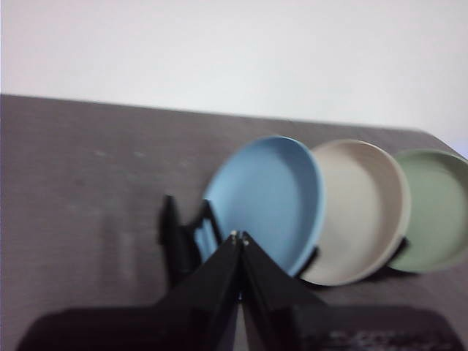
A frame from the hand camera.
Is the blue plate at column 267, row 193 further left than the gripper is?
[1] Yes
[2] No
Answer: 2
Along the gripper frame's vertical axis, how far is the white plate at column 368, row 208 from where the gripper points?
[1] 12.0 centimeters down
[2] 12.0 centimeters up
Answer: 1
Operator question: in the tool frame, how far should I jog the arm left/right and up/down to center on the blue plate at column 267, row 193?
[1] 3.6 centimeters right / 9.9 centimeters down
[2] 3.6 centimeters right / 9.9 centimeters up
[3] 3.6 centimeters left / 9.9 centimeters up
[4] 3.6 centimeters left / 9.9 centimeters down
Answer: 1
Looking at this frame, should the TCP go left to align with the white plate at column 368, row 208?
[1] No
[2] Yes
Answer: 1
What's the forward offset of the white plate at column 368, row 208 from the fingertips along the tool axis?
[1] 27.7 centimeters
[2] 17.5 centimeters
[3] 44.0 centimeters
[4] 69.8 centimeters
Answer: 1
